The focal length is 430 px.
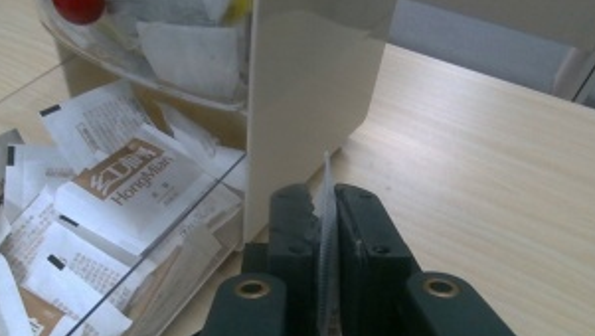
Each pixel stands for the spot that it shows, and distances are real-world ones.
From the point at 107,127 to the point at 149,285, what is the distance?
93mm

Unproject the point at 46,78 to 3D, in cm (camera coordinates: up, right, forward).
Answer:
(7.6, -21.2, 35.6)

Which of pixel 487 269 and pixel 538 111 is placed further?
pixel 538 111

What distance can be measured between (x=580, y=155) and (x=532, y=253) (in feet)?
0.458

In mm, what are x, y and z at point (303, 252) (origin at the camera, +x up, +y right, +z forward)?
(-16, 1, 81)

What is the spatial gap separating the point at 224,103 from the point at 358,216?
9.2cm

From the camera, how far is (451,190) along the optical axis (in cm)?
30.8

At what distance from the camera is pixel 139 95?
22.9cm

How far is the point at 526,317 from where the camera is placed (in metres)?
0.236

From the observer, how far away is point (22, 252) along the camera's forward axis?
179mm

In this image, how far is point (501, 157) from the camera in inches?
13.62

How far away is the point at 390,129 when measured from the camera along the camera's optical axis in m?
0.355

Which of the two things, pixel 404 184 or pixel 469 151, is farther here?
pixel 469 151

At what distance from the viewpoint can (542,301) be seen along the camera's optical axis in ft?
0.807

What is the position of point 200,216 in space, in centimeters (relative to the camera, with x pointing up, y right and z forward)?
(-2.2, -4.5, 19.5)

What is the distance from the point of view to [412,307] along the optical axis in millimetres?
69

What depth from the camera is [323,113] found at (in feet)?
0.780

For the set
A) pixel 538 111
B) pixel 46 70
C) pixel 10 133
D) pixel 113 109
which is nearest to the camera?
pixel 10 133

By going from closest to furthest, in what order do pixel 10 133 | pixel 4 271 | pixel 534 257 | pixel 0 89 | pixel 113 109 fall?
pixel 4 271 < pixel 10 133 < pixel 113 109 < pixel 534 257 < pixel 0 89

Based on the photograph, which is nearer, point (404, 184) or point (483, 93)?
point (404, 184)

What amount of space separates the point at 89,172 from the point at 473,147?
0.286m

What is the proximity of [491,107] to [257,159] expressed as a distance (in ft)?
0.962

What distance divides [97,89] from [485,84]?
36.1 centimetres
